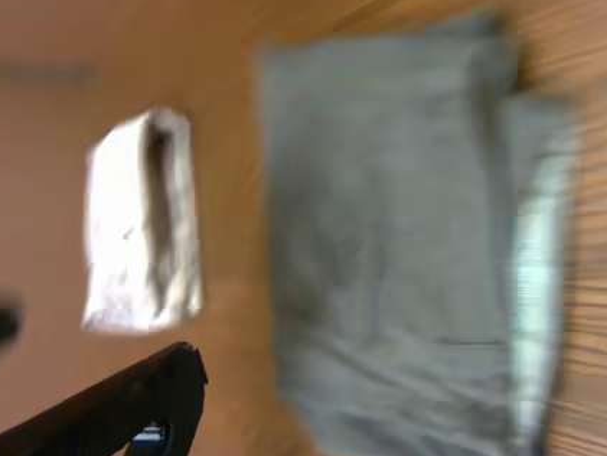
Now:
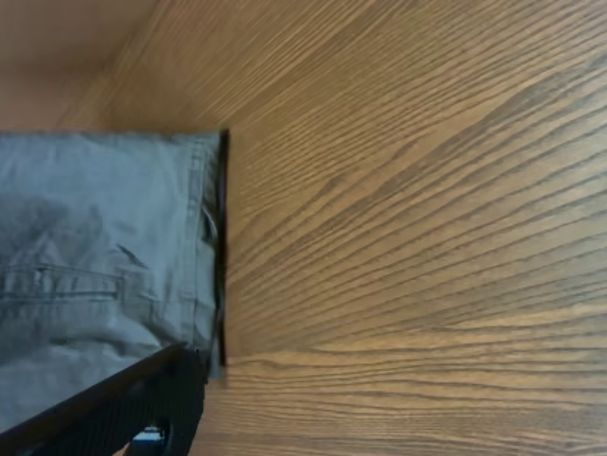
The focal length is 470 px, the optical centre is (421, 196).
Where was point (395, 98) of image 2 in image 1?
[548, 17]
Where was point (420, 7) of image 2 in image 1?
out of view
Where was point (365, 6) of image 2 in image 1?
out of view
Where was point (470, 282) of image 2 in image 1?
out of view
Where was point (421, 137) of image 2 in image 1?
[575, 65]
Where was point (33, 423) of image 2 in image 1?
on the gripper
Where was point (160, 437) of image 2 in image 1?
on the gripper
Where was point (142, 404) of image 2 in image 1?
on the gripper
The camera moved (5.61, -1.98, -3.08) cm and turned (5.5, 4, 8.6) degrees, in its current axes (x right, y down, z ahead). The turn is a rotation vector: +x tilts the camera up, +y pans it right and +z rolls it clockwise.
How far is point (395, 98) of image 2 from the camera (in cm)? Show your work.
Same point in image 1: (548, 17)
Lens distortion: small
With the camera's turn undone = (548, 17) rotated by (-5.5, -4, -8.6) degrees = (487, 55)
Parallax in x = 487 − 395 = 92 px
Pixels from centre = 487 − 421 = 66 px
Depth = (focal length × move right − pixels from centre × move ahead) ÷ parallax = (470 × 5.61 − 66 × (-3.08)) ÷ 92 = (2636.7 − (-203.28)) ÷ 92 = 2839.98 ÷ 92 = 30.9 cm
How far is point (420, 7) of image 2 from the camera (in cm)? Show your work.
Same point in image 1: out of view, so can't triangulate
Depth ≈ 29.1 cm
